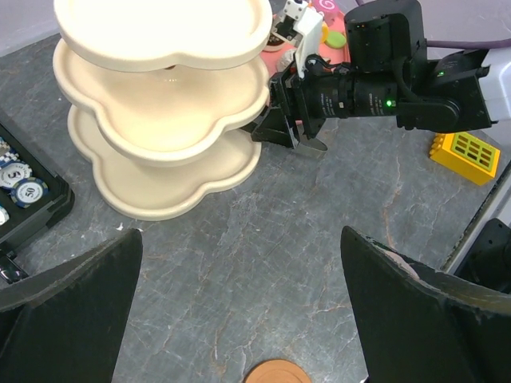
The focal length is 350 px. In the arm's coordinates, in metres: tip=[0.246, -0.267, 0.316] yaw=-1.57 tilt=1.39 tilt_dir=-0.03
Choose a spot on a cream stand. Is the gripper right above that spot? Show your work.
Cream stand: pixel (164, 125)
Spot straight below the gripper: (204, 329)
Error right in the image ≈ -0.060 m
Error up in the image ≈ 0.192 m
Image right, in the arm's axes = (cos(yaw), sin(yaw)) = (cos(-1.57), sin(-1.57)) = (0.001, -1.000)
Image up, in the arm's axes = (-sin(yaw), cos(yaw)) = (1.000, 0.001)
Move = error right * image right + error up * image up = -0.060 * (0.001, -1.000) + 0.192 * (1.000, 0.001) = (0.192, 0.060) m
New position = tip + move = (0.246, -0.267) + (0.192, 0.060) = (0.438, -0.207) m
Distance to move = sqrt(0.192^2 + 0.060^2) = 0.201 m
Lined up (within 0.02 m)? 0.201 >= 0.02, so no
